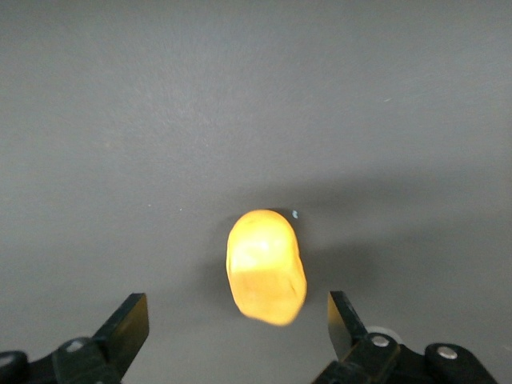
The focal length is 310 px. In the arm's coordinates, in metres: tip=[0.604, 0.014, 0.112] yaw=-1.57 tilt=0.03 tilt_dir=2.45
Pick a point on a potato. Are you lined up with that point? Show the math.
Potato: pixel (266, 266)
Where the gripper would land: (245, 273)
Offset right in the picture ≈ 0.015 m
Offset up in the picture ≈ 0.005 m
Picture right, in the arm's axes = (cos(yaw), sin(yaw)) = (cos(-1.57), sin(-1.57)) = (0.001, -1.000)
Picture up, in the arm's axes = (-sin(yaw), cos(yaw)) = (1.000, 0.001)
Move = offset right · picture right + offset up · picture up = 0.015 · (0.001, -1.000) + 0.005 · (1.000, 0.001) = (0.005, -0.015) m
New position = tip + move = (0.604, 0.014) + (0.005, -0.015) = (0.609, -0.001) m
Length of the move = √(0.005² + (-0.015)²) = 0.016 m
Lined up (within 0.02 m)? 0.016 < 0.02, so yes
